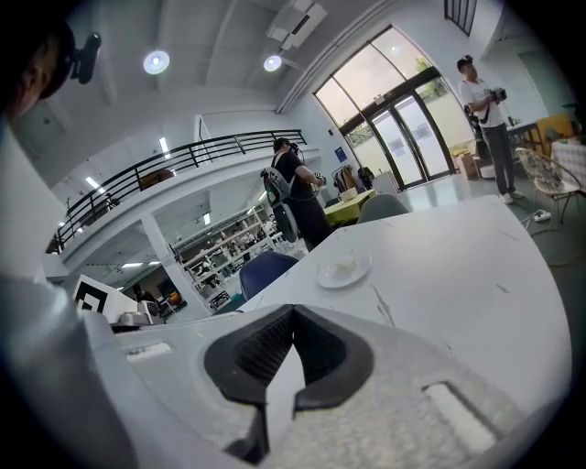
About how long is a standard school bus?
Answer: A full-size school bus is usually about 11 to 12 metres long.
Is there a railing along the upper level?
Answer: Yes, there's a railing up there.
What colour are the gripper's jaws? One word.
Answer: Black
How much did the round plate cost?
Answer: I can't tell the plate's price from the photo.
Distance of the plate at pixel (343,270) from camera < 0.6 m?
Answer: yes
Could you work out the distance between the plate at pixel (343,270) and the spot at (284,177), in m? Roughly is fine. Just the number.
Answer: 1.0
